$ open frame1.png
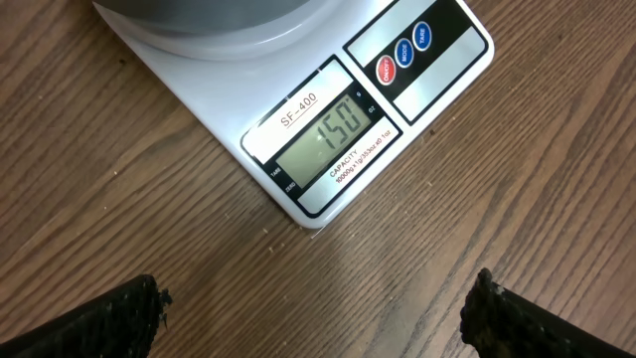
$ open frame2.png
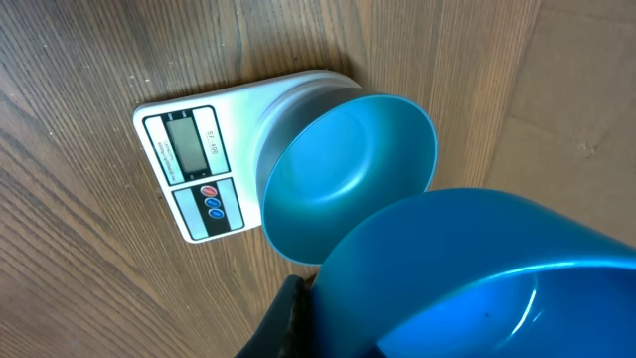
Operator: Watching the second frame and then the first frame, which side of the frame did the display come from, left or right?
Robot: left
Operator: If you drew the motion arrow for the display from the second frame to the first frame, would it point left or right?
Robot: right
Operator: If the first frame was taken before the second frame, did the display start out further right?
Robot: yes
